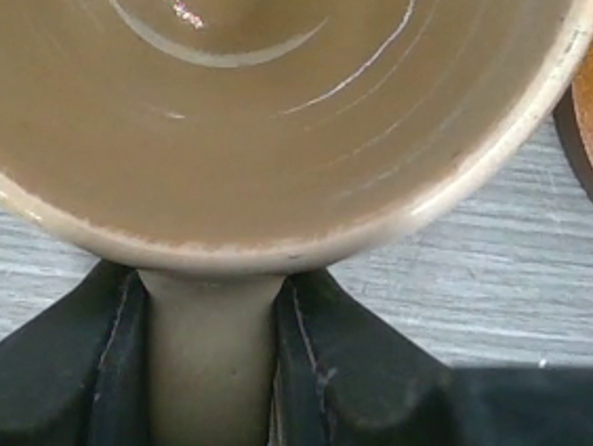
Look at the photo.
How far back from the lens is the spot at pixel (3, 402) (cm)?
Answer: Approx. 7.0 cm
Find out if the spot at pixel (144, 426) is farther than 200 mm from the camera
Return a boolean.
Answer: False
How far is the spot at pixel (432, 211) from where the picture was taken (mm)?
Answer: Approx. 91 mm
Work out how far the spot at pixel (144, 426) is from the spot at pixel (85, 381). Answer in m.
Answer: Approx. 0.038 m
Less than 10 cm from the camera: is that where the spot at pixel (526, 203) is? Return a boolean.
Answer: False
